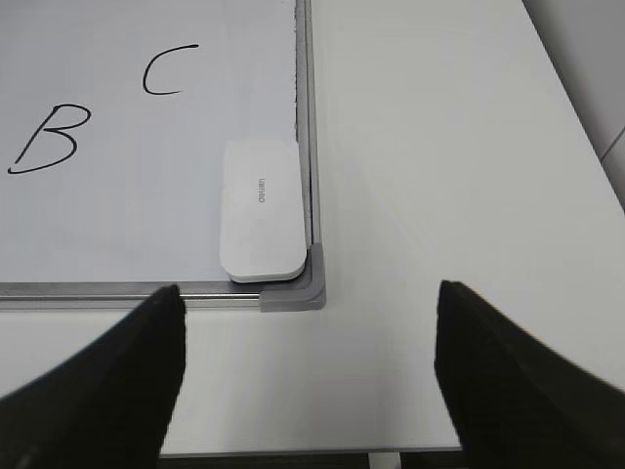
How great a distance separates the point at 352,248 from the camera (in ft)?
1.243

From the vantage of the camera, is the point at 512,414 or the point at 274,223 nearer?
the point at 512,414

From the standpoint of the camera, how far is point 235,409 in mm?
308

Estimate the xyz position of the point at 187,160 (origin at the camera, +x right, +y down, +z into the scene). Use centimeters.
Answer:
(-11.1, -4.9, 41.7)

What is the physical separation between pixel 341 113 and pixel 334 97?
2.4cm

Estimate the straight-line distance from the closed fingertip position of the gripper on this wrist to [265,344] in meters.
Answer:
0.224

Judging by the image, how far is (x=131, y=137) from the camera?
0.430 metres

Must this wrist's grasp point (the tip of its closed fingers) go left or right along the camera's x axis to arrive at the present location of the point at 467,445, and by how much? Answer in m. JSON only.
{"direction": "right", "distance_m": 0.034}

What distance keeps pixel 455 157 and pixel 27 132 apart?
38.3 cm

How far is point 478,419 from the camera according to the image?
3.84 inches

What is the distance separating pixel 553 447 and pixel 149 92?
465mm

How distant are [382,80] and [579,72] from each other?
20.5 centimetres

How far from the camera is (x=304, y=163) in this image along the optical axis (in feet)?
1.370

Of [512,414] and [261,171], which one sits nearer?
[512,414]

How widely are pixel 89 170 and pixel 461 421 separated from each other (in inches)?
15.10

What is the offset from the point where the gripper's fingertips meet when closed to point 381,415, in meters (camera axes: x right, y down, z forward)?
(0.044, 0.102, 0.188)

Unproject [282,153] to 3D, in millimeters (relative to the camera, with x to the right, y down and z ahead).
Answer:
(-26, -52, 394)

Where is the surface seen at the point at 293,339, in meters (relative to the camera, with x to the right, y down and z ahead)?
(-0.015, 0.086, 0.335)

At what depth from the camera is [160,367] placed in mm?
101

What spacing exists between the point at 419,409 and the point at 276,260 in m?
0.135

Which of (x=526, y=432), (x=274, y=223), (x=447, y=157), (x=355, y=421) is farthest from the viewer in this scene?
(x=447, y=157)

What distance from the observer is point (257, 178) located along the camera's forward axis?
1.236 ft

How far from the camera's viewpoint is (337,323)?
1.125 ft

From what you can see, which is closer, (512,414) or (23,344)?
(512,414)

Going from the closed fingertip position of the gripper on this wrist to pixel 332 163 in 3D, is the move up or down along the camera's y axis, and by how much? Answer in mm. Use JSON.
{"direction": "up", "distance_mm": 73}

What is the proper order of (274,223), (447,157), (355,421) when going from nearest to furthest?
(355,421)
(274,223)
(447,157)

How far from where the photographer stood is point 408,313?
0.349 m
